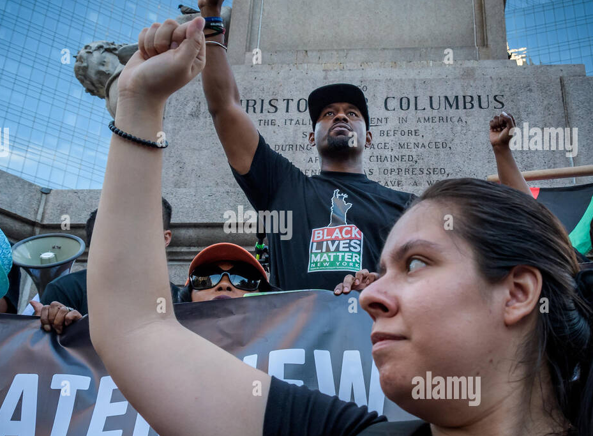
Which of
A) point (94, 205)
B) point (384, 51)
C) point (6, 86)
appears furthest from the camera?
point (6, 86)

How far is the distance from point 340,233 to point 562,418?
6.80 feet

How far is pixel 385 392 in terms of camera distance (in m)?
1.36

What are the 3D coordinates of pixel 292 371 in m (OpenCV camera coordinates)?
(-0.02, 0.65, 2.77)

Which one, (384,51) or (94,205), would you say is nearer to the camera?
(94,205)

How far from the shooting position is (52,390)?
107 inches

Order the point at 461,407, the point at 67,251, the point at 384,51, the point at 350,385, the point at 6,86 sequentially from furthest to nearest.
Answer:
the point at 6,86
the point at 384,51
the point at 67,251
the point at 350,385
the point at 461,407

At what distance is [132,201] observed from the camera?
137cm

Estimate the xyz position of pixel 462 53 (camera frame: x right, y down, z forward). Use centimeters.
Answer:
(186, -184, 761)

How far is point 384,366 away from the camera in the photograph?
1365 millimetres

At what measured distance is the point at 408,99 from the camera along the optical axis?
6756 mm

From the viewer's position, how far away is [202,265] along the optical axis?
12.2 ft

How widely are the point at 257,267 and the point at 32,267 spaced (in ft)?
5.88

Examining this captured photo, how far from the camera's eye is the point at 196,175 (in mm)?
6554

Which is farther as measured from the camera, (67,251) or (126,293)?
(67,251)

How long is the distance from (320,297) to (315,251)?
20.0 inches

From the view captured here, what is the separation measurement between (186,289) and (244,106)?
10.9 ft

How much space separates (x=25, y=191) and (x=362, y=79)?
3.56 meters

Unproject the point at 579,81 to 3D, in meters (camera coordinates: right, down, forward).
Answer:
(2.83, -1.36, 6.85)

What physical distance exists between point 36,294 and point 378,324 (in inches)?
185

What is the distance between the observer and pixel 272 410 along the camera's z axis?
1.37 metres

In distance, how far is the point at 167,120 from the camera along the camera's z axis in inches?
272

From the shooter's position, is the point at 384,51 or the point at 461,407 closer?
the point at 461,407
